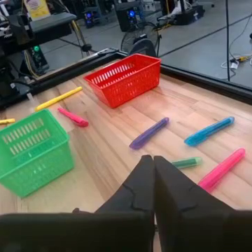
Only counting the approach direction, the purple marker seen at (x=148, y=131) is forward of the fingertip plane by 9.8 inches.
